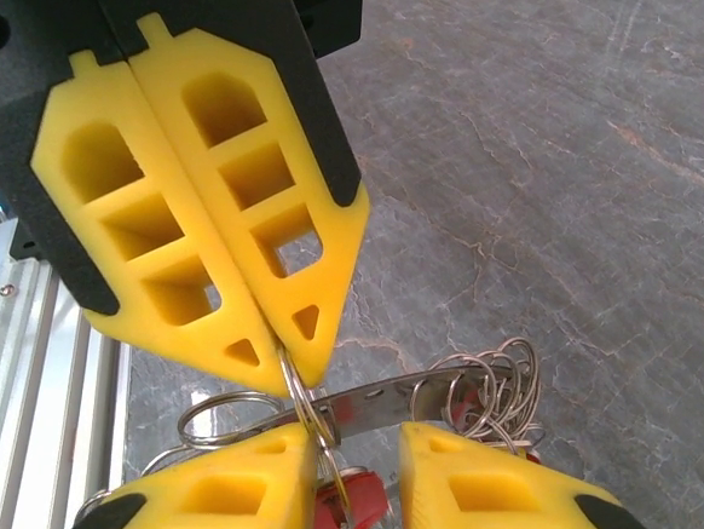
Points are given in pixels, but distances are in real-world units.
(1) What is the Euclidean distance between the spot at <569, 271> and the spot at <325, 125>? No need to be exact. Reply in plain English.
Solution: The distance separating the spot at <569, 271> and the spot at <325, 125> is roughly 27 cm.
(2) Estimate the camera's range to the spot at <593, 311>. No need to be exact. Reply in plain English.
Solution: Seen from the camera, the spot at <593, 311> lies at a depth of 28 cm.
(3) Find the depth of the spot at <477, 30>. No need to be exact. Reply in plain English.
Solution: From the lens, the spot at <477, 30> is about 48 cm away.
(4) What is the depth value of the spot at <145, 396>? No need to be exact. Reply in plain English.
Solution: The camera is separated from the spot at <145, 396> by 29 cm.
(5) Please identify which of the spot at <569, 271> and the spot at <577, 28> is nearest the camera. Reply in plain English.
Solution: Depth-wise, of the spot at <569, 271> and the spot at <577, 28>, the nearer is the spot at <569, 271>.
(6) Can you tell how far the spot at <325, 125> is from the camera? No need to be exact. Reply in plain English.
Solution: The range from the camera to the spot at <325, 125> is 8 cm.
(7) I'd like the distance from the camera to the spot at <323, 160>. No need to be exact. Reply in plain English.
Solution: The estimated depth of the spot at <323, 160> from the camera is 8 cm.
